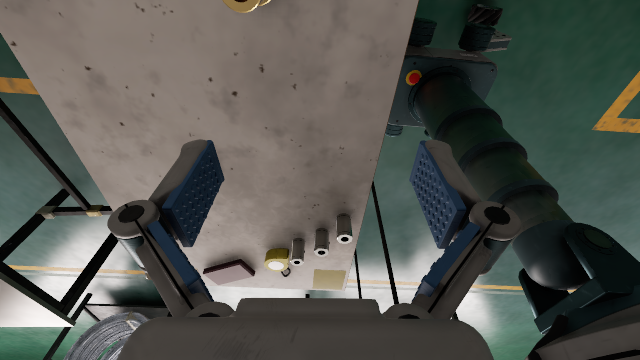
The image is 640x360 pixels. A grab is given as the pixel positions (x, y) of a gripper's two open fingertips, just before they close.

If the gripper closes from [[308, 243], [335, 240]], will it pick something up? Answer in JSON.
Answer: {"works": true}

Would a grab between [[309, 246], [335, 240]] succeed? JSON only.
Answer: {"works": true}

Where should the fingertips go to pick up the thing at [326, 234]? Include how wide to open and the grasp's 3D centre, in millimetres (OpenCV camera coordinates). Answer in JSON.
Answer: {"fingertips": [[310, 241], [333, 242]], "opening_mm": 57, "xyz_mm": [6, 158, 693]}

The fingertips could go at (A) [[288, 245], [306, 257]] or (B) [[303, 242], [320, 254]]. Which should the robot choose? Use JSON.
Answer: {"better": "A", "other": "misses"}

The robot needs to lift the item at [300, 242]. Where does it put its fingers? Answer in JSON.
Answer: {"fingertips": [[287, 251], [308, 252]]}

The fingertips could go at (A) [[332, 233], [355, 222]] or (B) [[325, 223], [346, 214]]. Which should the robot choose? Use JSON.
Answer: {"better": "A", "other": "misses"}

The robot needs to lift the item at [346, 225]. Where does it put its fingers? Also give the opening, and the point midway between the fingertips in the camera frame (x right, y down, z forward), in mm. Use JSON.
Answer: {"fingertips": [[332, 229], [356, 227]], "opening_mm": 57, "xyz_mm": [58, 116, 654]}

